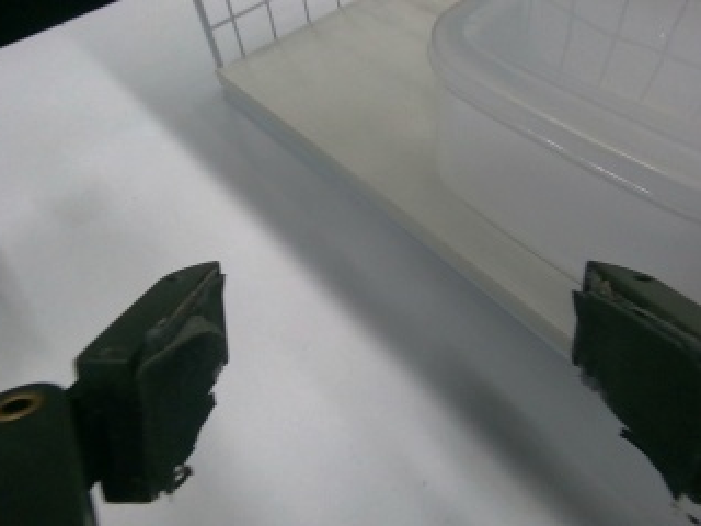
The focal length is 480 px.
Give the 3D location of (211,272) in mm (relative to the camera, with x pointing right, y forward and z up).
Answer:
(-27, 93, -2)

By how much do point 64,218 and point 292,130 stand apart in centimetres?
12.1

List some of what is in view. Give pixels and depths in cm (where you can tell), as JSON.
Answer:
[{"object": "lid", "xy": [653, 121]}, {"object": "pale board", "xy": [380, 132], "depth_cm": 22.7}]

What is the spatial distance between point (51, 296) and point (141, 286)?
41mm

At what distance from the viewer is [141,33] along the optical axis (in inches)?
13.35

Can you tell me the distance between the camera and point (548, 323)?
0.161 meters

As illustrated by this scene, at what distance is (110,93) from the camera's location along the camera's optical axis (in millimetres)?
299

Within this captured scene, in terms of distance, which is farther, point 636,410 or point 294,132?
point 294,132

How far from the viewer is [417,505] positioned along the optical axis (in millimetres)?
147

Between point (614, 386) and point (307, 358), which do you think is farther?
point (307, 358)

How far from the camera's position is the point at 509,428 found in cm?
15.7

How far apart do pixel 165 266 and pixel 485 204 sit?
140 millimetres

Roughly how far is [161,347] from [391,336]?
119 millimetres

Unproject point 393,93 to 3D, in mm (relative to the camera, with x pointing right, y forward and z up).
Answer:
(22, 245, 88)

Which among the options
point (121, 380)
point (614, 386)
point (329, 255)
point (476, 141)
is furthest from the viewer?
point (329, 255)

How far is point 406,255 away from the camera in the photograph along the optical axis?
203 millimetres

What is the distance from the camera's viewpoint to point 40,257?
0.735 feet

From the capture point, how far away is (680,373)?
0.233 ft
